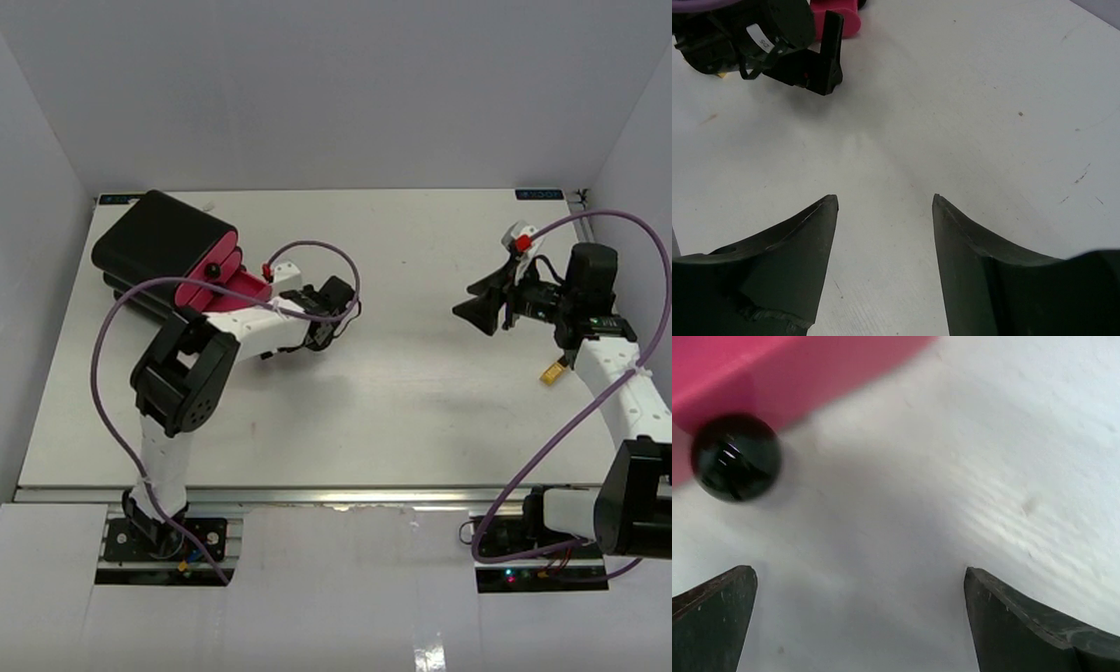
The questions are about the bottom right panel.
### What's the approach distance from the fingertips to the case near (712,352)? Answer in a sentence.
Along where the gripper points, the separation between its tips and the case near (712,352) is 8.1 cm.

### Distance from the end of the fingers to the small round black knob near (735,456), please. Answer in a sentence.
The separation between the fingertips and the small round black knob near (735,456) measures 6.2 cm.

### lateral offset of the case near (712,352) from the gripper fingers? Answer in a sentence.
The side offset from the fingertips to the case near (712,352) works out to 6.3 cm left.

